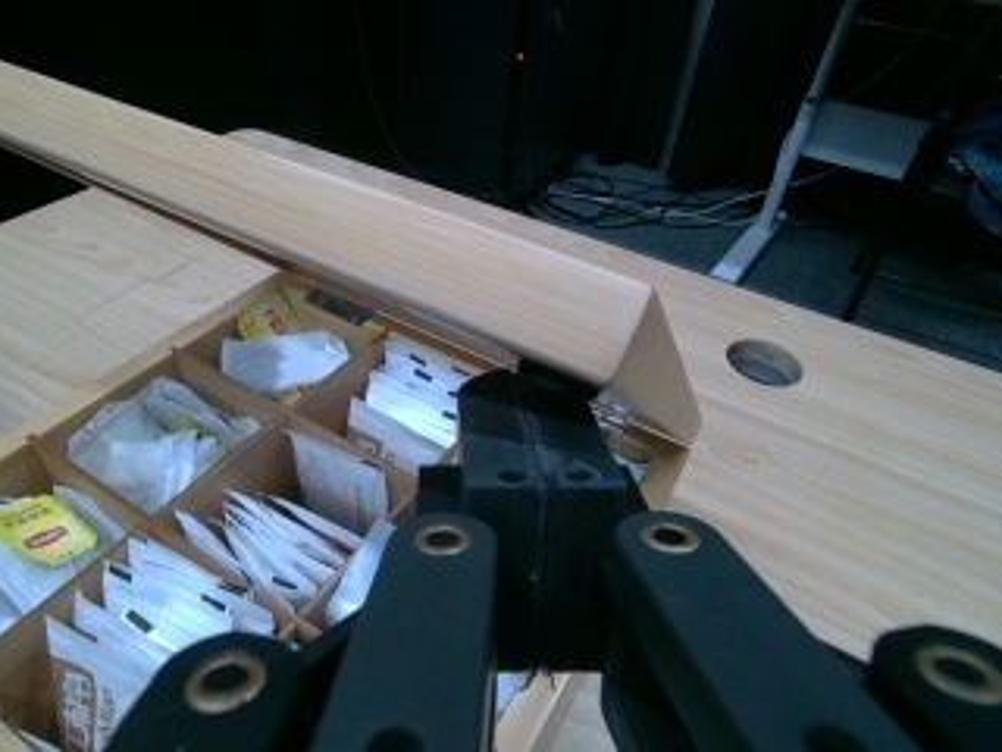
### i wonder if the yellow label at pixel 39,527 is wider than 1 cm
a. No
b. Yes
b.

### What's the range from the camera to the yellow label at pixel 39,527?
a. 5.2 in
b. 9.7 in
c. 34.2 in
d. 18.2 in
b.

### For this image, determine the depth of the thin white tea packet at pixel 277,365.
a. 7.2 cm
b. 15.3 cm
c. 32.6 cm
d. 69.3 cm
c.

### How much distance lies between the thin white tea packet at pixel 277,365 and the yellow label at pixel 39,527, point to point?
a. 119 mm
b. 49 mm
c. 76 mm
a.

